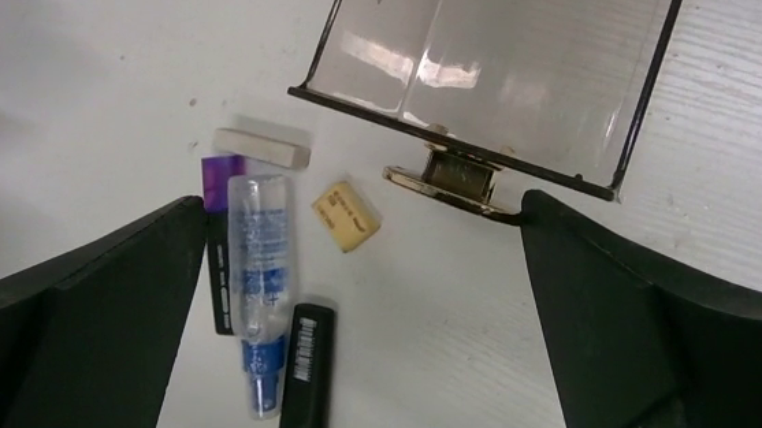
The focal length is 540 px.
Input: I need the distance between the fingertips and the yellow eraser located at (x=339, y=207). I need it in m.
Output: The gap is 0.14 meters.
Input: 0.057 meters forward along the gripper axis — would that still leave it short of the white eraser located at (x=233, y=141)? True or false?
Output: True.
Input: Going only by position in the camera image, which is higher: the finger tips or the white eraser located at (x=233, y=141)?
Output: The white eraser located at (x=233, y=141) is higher in the camera image.
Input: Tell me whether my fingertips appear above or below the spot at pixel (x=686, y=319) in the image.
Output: The fingertips appear above the spot at pixel (x=686, y=319) in the image.
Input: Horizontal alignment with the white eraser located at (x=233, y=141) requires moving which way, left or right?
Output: Left, I think.
